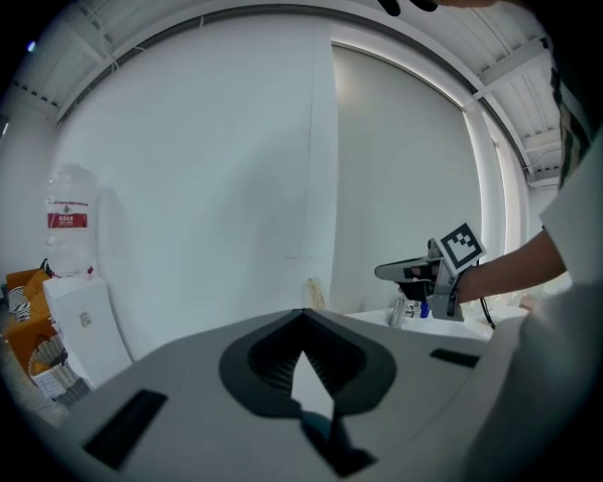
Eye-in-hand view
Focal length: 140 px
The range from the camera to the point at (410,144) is 59.2 centimeters.
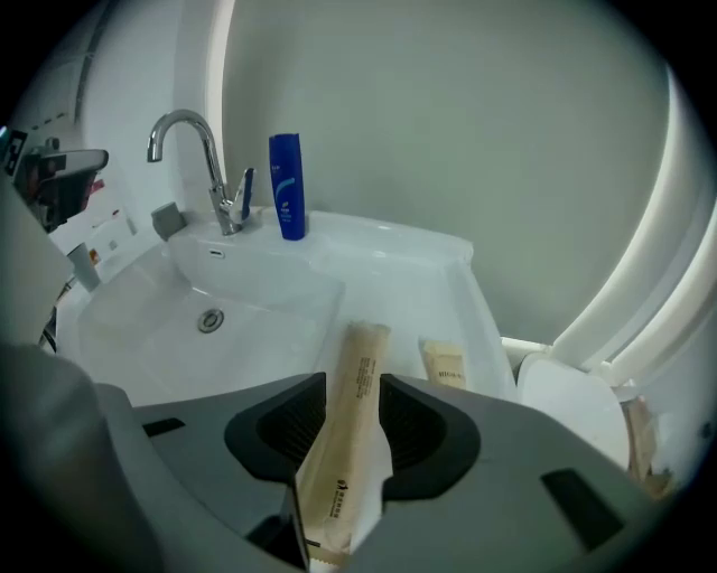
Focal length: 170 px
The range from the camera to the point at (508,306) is 47.6 centimeters.
